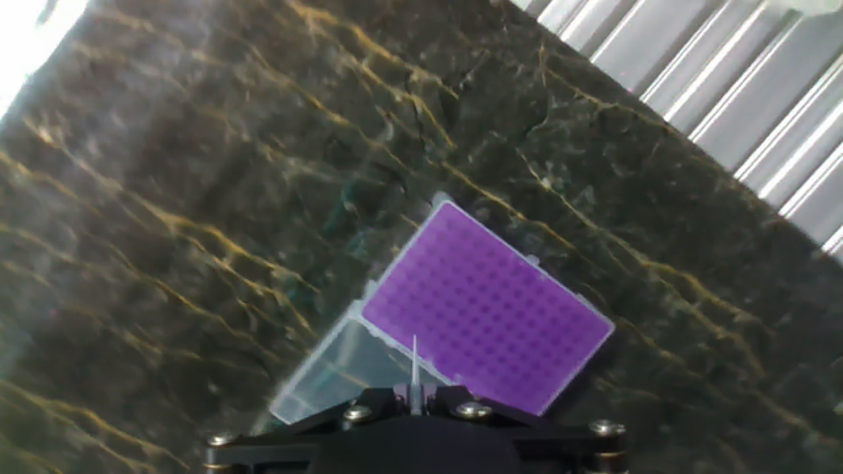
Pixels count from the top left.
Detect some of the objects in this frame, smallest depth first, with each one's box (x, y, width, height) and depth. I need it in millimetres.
purple tube rack: [362, 201, 252, 214], 331 mm
ribbed metal drainboard: [512, 0, 331, 262], 357 mm

